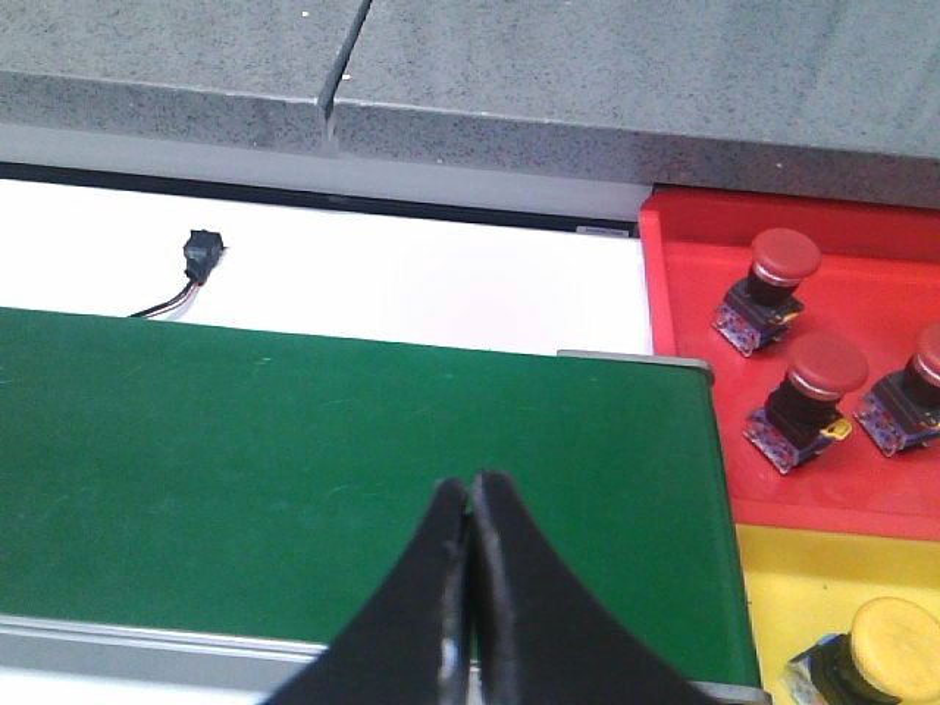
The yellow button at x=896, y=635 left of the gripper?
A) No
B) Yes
A) No
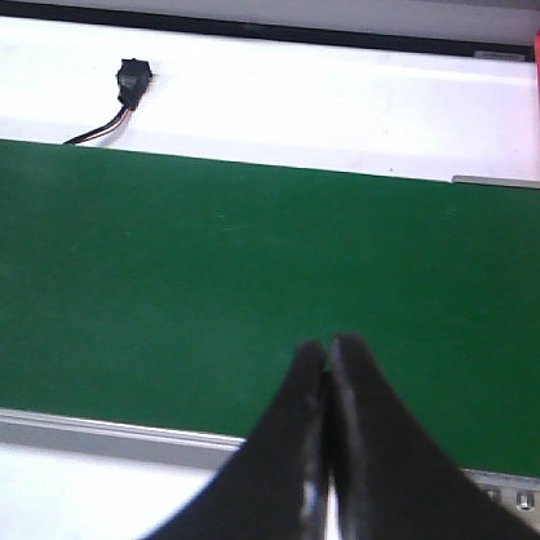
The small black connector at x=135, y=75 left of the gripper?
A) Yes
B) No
A) Yes
